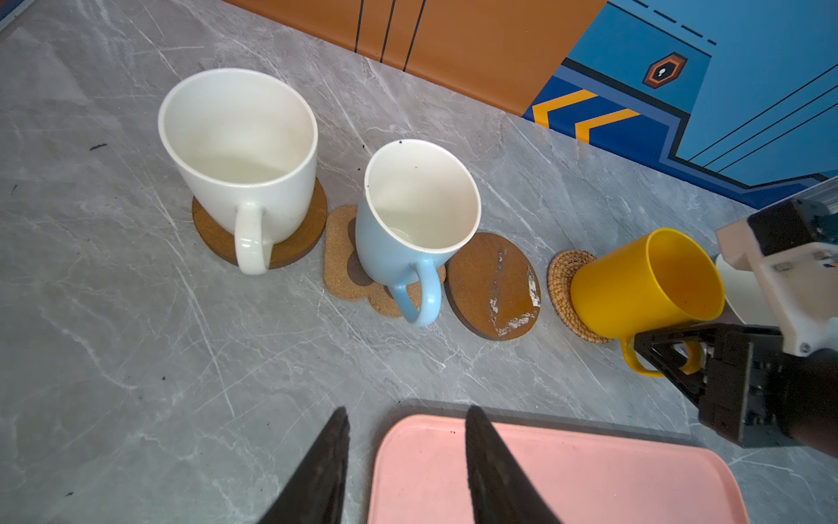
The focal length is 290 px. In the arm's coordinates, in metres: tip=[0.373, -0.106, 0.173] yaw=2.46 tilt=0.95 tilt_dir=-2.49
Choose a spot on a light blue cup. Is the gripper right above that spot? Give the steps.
Light blue cup: at (437, 206)
Going straight down, the gripper lands at: (341, 417)
Error right in the picture ≈ 0.056 m
Error up in the picture ≈ 0.147 m
Picture right, in the arm's axes = (cos(yaw), sin(yaw)) = (cos(2.46), sin(2.46)) = (-0.777, 0.630)
Picture up, in the arm's axes = (-sin(yaw), cos(yaw)) = (-0.630, -0.777)
Move = error right × picture right + error up × picture up = 0.056 × (-0.777, 0.630) + 0.147 × (-0.630, -0.777) = (-0.136, -0.079) m
New position = tip + move = (0.373, -0.106) + (-0.136, -0.079) = (0.237, -0.185) m
Distance to move = √((-0.136)² + (-0.079)²) = 0.157 m
Lined up (within 0.02 m)? 0.157 ≥ 0.02, so no
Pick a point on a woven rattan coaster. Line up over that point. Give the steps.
Woven rattan coaster: at (571, 259)
Going straight down, the gripper lands at: (341, 417)
Error right in the picture ≈ 0.263 m
Error up in the picture ≈ 0.160 m
Picture right, in the arm's axes = (cos(yaw), sin(yaw)) = (cos(2.46), sin(2.46)) = (-0.777, 0.630)
Picture up, in the arm's axes = (-sin(yaw), cos(yaw)) = (-0.630, -0.777)
Move = error right × picture right + error up × picture up = 0.263 × (-0.777, 0.630) + 0.160 × (-0.630, -0.777) = (-0.305, 0.041) m
New position = tip + move = (0.373, -0.106) + (-0.305, 0.041) = (0.068, -0.065) m
Distance to move = √((-0.305)² + 0.041²) = 0.308 m
Lined up already (within 0.02 m)? 0.308 ≥ 0.02, so no
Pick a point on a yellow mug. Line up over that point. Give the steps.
Yellow mug: at (653, 286)
Going straight down, the gripper lands at: (341, 417)
Error right in the picture ≈ 0.241 m
Error up in the picture ≈ 0.091 m
Picture right, in the arm's axes = (cos(yaw), sin(yaw)) = (cos(2.46), sin(2.46)) = (-0.777, 0.630)
Picture up, in the arm's axes = (-sin(yaw), cos(yaw)) = (-0.630, -0.777)
Move = error right × picture right + error up × picture up = 0.241 × (-0.777, 0.630) + 0.091 × (-0.630, -0.777) = (-0.245, 0.081) m
New position = tip + move = (0.373, -0.106) + (-0.245, 0.081) = (0.128, -0.025) m
Distance to move = √((-0.245)² + 0.081²) = 0.258 m
Lined up already (within 0.02 m)? 0.258 ≥ 0.02, so no
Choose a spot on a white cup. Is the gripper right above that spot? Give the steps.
White cup: at (237, 124)
Going straight down, the gripper lands at: (341, 417)
Error right in the picture ≈ -0.099 m
Error up in the picture ≈ 0.175 m
Picture right, in the arm's axes = (cos(yaw), sin(yaw)) = (cos(2.46), sin(2.46)) = (-0.777, 0.630)
Picture up, in the arm's axes = (-sin(yaw), cos(yaw)) = (-0.630, -0.777)
Move = error right × picture right + error up × picture up = -0.099 × (-0.777, 0.630) + 0.175 × (-0.630, -0.777) = (-0.033, -0.198) m
New position = tip + move = (0.373, -0.106) + (-0.033, -0.198) = (0.340, -0.304) m
Distance to move = √((-0.033)² + (-0.198)²) = 0.201 m
Lined up (within 0.02 m)? 0.201 ≥ 0.02, so no
